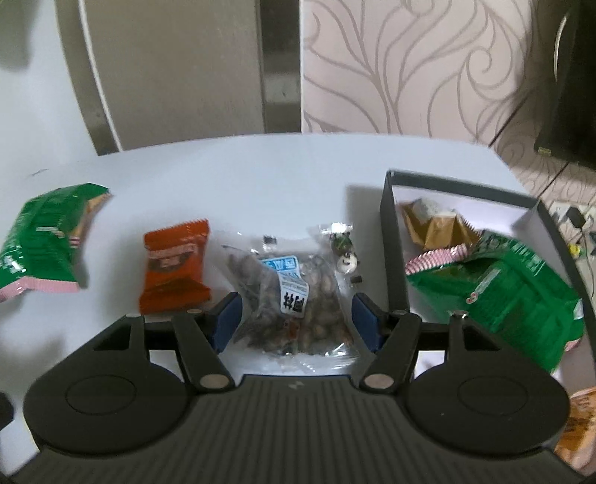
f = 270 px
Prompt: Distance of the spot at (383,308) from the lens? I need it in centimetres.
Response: around 17.6 cm

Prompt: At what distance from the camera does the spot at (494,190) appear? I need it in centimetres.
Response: around 20.6 cm

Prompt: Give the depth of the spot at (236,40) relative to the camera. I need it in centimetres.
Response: around 30.5 cm

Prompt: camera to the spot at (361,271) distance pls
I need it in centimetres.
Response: around 19.7 cm

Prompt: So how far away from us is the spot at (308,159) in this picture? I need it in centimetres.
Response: around 29.6 cm

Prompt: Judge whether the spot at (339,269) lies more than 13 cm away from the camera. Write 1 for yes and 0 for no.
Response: 1

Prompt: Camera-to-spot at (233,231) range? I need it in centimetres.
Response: around 22.5 cm

